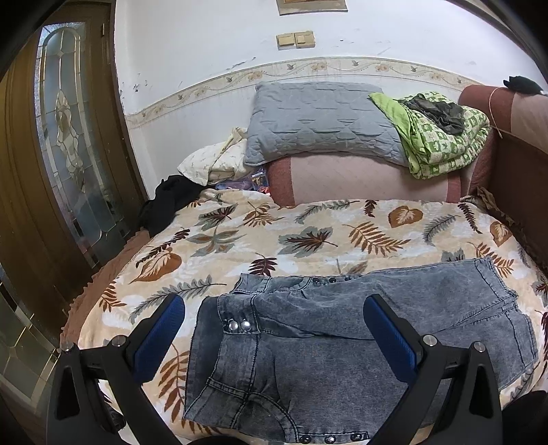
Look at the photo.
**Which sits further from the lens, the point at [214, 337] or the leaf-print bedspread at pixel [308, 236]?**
The leaf-print bedspread at pixel [308, 236]

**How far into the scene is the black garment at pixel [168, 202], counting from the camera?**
760 mm

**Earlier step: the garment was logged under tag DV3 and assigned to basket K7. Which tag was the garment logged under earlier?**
It was logged under tag DV3.

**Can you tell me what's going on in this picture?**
A gripper with dark blue pads is in front of a bed where a denim garment is spread out, with a pillow and other fabrics piled at the far side.

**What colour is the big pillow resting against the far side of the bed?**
The pillow is grey.

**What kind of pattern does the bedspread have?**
It has a print of leaves.

